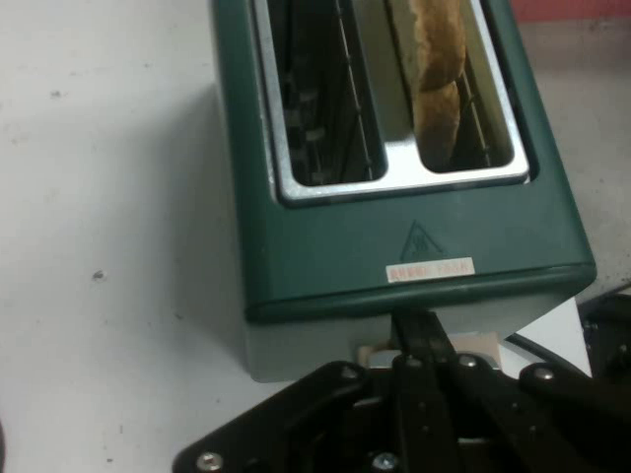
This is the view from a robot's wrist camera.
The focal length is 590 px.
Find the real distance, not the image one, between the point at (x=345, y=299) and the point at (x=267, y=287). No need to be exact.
around 3 cm
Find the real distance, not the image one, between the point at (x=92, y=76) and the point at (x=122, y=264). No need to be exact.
around 14 cm
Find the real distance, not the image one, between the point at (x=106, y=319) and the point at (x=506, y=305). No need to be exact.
around 23 cm
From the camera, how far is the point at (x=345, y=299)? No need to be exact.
around 20 cm
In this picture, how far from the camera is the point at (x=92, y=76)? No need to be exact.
around 42 cm
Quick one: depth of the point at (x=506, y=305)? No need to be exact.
around 22 cm
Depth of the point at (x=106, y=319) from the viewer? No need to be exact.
around 35 cm
